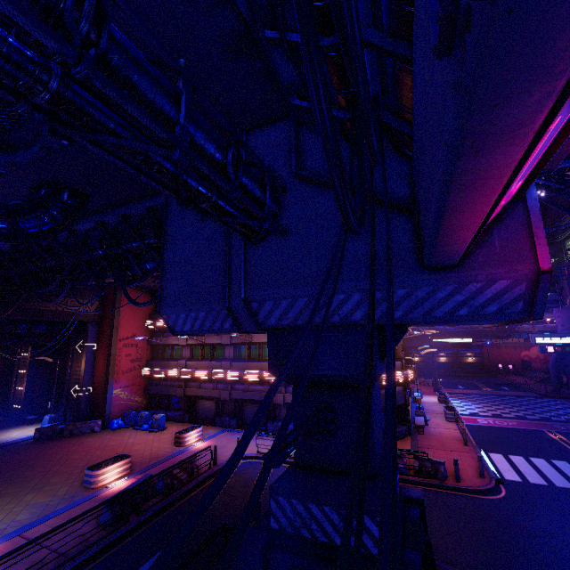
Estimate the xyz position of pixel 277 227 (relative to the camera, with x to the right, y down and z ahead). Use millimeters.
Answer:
(-167, -1264, 6273)

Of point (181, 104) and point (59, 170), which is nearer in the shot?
point (181, 104)

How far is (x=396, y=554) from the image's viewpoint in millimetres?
1031

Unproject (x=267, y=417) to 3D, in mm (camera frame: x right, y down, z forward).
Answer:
(-1411, 10746, 23156)

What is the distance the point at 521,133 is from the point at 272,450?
2384 millimetres

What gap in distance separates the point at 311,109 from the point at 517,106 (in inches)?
194

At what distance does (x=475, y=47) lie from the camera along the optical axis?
4.25 ft

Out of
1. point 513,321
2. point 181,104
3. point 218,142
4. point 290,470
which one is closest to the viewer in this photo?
point 181,104

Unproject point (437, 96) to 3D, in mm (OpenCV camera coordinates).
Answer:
(1075, -1326, 2006)

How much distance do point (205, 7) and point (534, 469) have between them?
943 inches

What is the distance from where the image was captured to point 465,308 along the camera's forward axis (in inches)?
217

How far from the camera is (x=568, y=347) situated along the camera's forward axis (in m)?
23.5

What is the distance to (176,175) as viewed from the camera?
4.31 meters

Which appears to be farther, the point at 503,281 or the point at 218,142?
the point at 503,281

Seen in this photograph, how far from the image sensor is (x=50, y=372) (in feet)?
93.1

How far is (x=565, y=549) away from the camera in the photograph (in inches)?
389

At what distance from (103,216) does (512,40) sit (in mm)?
13957

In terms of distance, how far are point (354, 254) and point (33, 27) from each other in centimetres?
530

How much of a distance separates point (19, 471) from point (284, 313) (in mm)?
20682

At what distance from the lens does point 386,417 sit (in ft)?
4.36

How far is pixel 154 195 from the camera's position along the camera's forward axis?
1099cm

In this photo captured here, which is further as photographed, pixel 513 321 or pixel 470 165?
pixel 513 321

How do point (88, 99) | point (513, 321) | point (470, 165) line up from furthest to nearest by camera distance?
point (513, 321) > point (88, 99) > point (470, 165)
